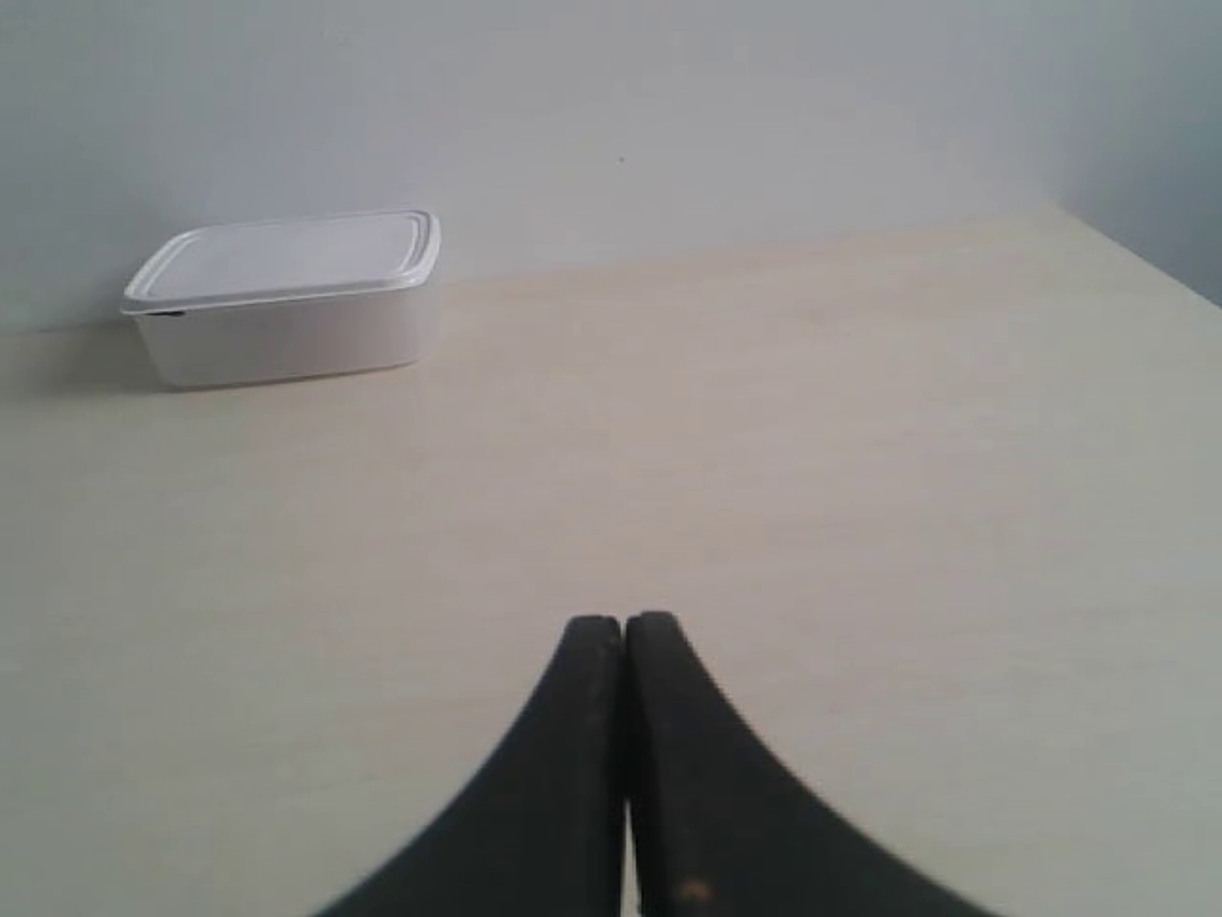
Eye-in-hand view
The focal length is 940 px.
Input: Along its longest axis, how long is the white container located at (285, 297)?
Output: 6.9in
